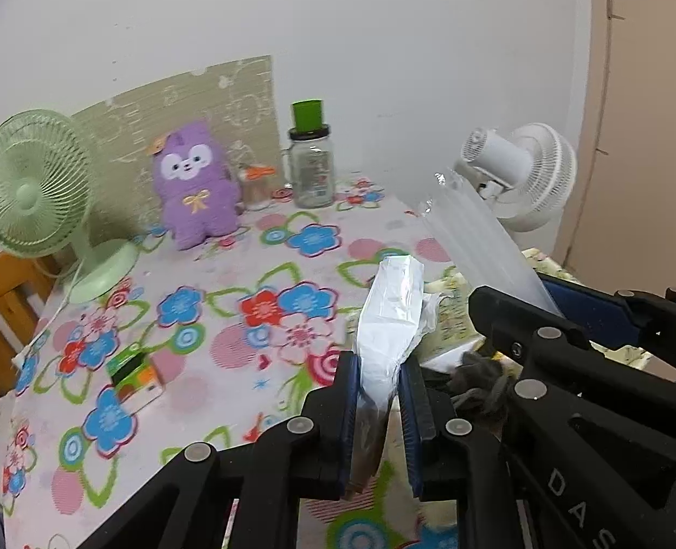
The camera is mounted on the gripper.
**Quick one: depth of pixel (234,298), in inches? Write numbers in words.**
Sixteen inches.

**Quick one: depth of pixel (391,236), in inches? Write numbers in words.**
Nineteen inches.

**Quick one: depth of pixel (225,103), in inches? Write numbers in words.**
Twenty-one inches.

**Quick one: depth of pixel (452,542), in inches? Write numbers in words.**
Seven inches.

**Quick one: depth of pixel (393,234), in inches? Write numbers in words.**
Nineteen inches.

